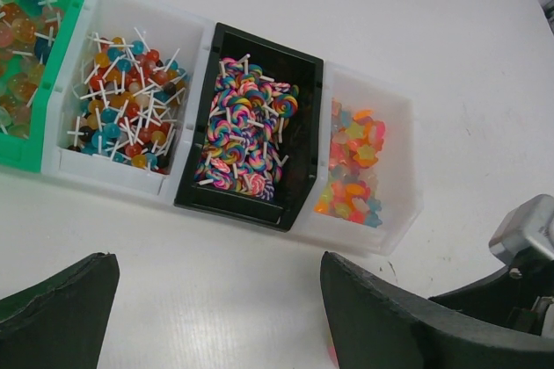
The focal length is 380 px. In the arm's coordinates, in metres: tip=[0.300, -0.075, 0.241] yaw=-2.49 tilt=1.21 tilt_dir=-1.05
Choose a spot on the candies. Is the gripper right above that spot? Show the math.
Candies: pixel (247, 123)
Where the gripper would land: (138, 306)
Error right in the picture: about 0.096 m
Error up in the picture: about 0.191 m
Picture right, in the arm's axes = (cos(yaw), sin(yaw)) = (cos(-2.49), sin(-2.49)) = (-0.795, -0.606)
Picture up, in the arm's axes = (-sin(yaw), cos(yaw)) = (0.606, -0.795)
Move = error right * picture right + error up * picture up = 0.096 * (-0.795, -0.606) + 0.191 * (0.606, -0.795) = (0.039, -0.210) m
Target = tip + move = (0.300, -0.075) + (0.039, -0.210) = (0.339, -0.285) m
Length of the move = sqrt(0.039^2 + (-0.210)^2) = 0.214 m
Lined up (within 0.02 m)? 0.214 >= 0.02, so no
